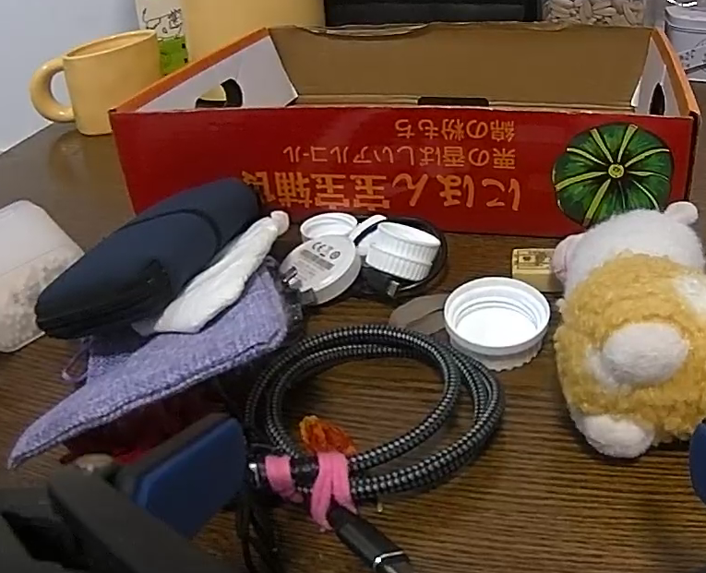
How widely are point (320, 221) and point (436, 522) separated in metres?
0.197

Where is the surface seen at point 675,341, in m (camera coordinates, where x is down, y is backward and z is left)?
(0.017, -0.180, -0.091)

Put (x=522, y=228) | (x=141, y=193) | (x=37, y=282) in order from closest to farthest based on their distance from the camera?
(x=37, y=282), (x=522, y=228), (x=141, y=193)

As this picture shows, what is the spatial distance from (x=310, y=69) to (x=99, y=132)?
20.7cm

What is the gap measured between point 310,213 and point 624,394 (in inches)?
8.83

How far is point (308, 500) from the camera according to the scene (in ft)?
0.662

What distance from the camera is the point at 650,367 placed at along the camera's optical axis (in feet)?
0.598

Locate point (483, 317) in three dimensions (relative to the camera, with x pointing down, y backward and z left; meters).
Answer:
(0.012, -0.262, -0.050)

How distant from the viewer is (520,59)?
19.86 inches

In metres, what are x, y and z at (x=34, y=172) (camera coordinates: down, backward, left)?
(-0.093, -0.536, 0.275)

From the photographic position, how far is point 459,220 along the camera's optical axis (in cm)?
35.0

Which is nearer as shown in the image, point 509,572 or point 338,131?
point 509,572

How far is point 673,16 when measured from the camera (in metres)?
0.556

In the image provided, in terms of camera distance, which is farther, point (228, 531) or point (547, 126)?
point (547, 126)

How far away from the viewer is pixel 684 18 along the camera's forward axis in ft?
1.792

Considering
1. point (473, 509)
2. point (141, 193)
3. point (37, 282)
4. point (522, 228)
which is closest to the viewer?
point (473, 509)

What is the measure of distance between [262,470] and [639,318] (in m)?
0.120

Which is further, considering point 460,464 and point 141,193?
point 141,193

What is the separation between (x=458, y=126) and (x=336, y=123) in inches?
2.44

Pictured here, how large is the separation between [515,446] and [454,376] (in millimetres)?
32

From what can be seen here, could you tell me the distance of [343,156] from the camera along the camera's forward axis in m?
0.348

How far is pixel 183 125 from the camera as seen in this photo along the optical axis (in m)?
0.368

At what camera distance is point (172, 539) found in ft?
0.244
